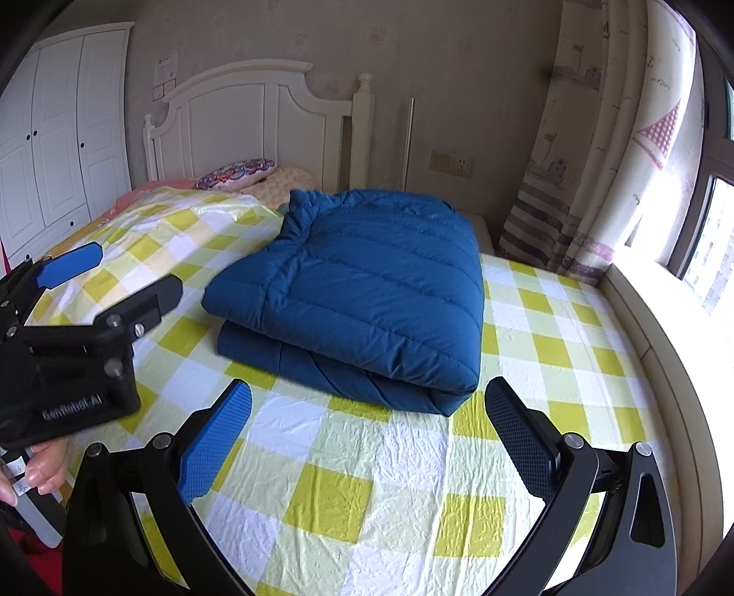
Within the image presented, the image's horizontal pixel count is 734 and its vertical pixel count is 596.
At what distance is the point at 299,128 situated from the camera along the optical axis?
43.36 inches

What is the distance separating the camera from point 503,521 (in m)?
0.165

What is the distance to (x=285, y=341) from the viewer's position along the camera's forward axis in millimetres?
237

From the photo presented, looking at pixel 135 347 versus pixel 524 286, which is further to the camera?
pixel 524 286

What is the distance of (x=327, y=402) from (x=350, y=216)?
21.4 cm

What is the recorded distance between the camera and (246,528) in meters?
0.150

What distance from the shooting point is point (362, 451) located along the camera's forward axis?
0.719 ft

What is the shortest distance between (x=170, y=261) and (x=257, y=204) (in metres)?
0.273

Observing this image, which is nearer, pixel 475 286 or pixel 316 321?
pixel 316 321

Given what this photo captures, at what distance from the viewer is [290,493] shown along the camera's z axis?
182 millimetres

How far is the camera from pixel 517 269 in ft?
1.584

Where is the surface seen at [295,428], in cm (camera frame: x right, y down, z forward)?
(-6.6, 11.2, 22.9)

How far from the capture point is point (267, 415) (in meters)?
0.236

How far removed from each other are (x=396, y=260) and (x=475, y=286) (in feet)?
0.292

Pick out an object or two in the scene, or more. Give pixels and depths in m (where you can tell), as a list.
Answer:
- white headboard (257, 124): 1.115 m
- low sill (661, 330)
- white wardrobe (55, 138)

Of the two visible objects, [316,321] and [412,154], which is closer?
[316,321]

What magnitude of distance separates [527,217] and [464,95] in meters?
0.595

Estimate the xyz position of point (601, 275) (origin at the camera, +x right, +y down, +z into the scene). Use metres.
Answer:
(0.513, -0.062, 0.470)
